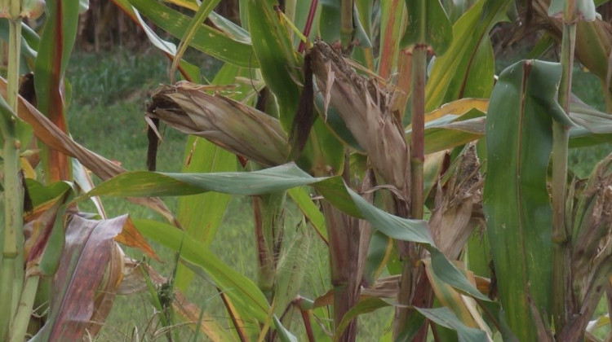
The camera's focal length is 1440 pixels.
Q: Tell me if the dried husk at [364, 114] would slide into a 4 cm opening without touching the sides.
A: no
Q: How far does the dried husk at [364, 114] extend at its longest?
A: 24 cm
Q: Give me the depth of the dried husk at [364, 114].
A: 186 cm
